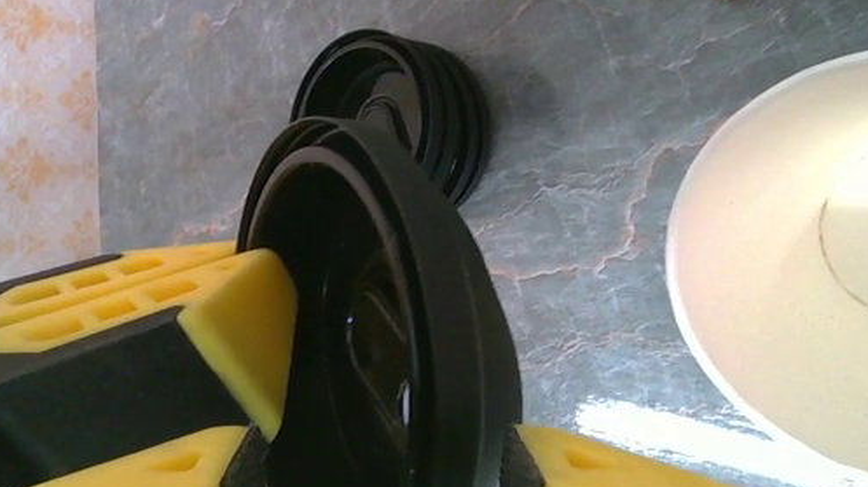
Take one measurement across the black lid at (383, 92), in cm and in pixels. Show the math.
True size ≈ 9.1 cm
Opposite edges: (316, 59), (488, 146)
Size in pixels = sqrt((488 - 316)^2 + (146 - 59)^2) = 193 px
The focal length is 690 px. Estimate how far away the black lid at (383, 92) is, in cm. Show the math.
Depth = focal length * true size / size in pixels = 690 * 9.1 / 193 = 32.5 cm
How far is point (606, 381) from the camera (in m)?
0.290
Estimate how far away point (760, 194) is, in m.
0.177
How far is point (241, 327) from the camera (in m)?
0.137
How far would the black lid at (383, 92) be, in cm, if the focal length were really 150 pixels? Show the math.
Depth = focal length * true size / size in pixels = 150 * 9.1 / 193 = 7.1 cm
